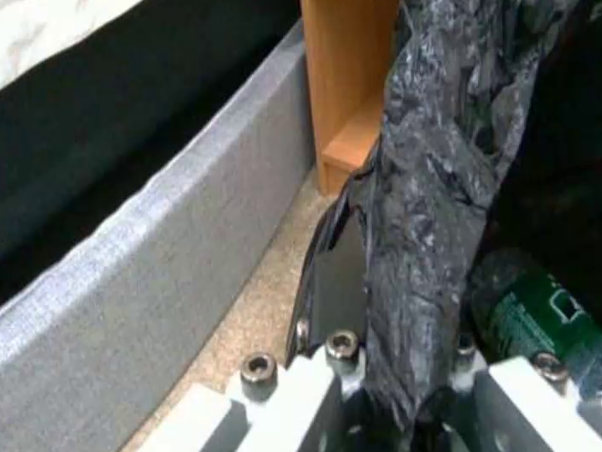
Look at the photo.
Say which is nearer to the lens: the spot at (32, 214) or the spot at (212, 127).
The spot at (32, 214).
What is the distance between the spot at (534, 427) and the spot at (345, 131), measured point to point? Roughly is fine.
About 672 mm.
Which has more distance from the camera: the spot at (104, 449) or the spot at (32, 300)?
The spot at (104, 449).
